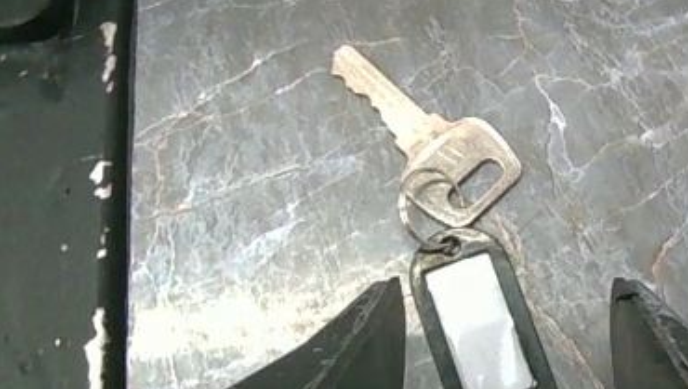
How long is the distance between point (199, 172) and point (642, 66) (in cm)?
10.4

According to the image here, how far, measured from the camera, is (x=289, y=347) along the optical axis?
0.564ft

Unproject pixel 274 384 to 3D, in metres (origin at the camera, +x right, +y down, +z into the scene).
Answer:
(-0.008, 0.022, 0.099)

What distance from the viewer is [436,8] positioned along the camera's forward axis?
0.194 meters

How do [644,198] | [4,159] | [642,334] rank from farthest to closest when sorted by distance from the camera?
[4,159] → [644,198] → [642,334]

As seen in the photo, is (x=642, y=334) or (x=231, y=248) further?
(x=231, y=248)

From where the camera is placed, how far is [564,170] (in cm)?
17.5

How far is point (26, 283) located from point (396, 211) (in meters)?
0.078

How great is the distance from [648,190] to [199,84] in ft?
0.346

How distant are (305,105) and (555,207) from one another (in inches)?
2.43

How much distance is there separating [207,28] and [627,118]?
10.1 cm

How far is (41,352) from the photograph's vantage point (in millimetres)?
179

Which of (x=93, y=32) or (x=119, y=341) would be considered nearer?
(x=119, y=341)

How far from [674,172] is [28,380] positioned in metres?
0.142

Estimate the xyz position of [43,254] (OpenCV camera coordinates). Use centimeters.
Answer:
(-6.2, 1.3, 18.6)

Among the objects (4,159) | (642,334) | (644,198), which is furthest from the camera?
(4,159)

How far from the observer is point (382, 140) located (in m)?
0.184

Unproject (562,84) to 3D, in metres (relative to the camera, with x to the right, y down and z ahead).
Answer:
(0.051, -0.026, 0.182)

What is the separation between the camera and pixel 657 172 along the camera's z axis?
0.171 m

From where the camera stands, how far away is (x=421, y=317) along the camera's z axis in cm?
16.9

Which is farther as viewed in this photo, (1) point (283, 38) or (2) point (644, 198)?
(1) point (283, 38)

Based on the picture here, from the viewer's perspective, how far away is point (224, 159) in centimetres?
18.9

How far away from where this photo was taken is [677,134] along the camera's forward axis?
17.3 centimetres
